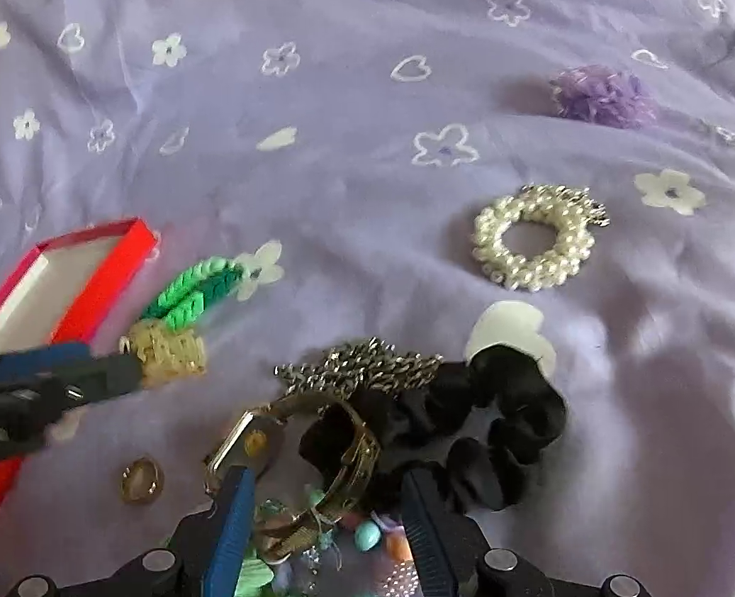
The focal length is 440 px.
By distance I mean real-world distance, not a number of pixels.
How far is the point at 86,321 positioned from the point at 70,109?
1.220 ft

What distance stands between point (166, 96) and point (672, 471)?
55.4 cm

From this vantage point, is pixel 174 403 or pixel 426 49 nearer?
pixel 174 403

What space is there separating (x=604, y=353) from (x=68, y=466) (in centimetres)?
26.7

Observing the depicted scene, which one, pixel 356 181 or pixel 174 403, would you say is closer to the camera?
pixel 174 403

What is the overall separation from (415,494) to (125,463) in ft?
0.507

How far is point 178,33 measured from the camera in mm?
411

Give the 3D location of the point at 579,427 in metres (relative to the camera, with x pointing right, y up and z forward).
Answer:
(0.075, -0.041, 0.134)

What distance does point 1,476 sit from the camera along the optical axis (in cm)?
18.2

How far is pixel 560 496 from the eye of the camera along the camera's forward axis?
0.118m

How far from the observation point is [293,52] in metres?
0.414

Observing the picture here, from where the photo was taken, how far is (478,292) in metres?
0.185

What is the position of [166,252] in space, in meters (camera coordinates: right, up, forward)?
(-0.150, 0.038, 0.303)

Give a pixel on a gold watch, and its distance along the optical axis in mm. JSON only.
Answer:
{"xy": [312, 446], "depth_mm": 146}

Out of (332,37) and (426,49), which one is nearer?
(426,49)

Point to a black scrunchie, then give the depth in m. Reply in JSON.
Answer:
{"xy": [469, 425], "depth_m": 0.143}

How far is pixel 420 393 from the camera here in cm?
14.6

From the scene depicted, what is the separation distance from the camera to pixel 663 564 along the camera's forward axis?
0.283 feet

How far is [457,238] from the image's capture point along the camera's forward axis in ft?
0.694
